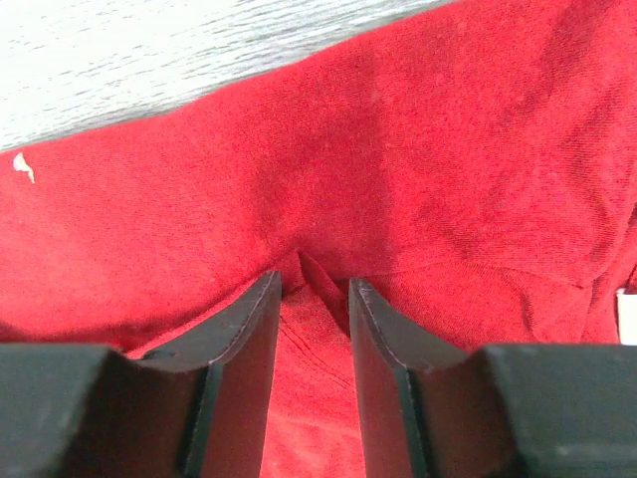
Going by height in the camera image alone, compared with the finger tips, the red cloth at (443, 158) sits higher.
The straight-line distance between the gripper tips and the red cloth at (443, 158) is 6.6 centimetres.
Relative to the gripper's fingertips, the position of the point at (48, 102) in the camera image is higher.
